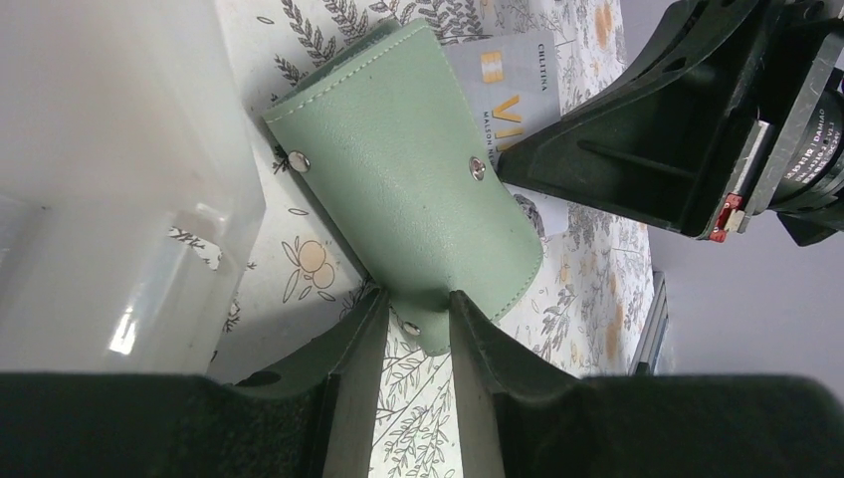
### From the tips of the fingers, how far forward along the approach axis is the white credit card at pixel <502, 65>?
I'd say 82 millimetres.

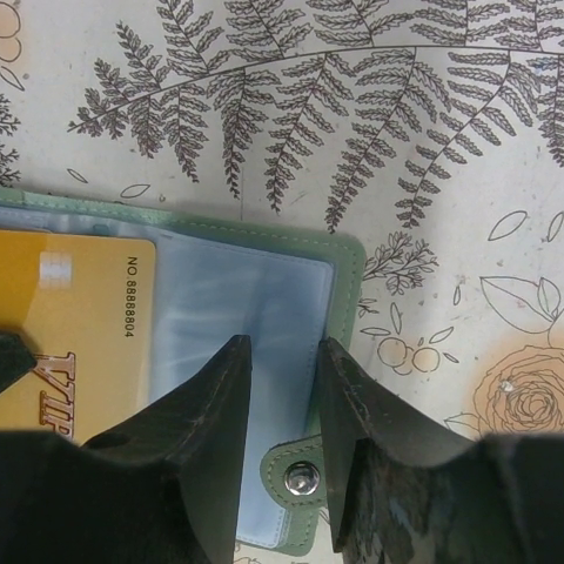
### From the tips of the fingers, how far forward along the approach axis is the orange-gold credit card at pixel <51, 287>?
I'd say 12 millimetres.

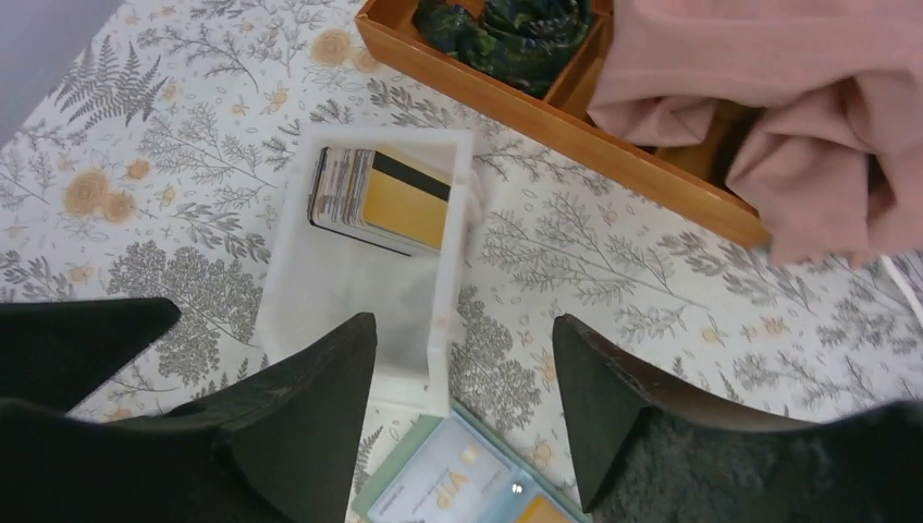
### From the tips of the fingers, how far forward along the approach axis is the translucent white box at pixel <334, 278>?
I'd say 147 millimetres.

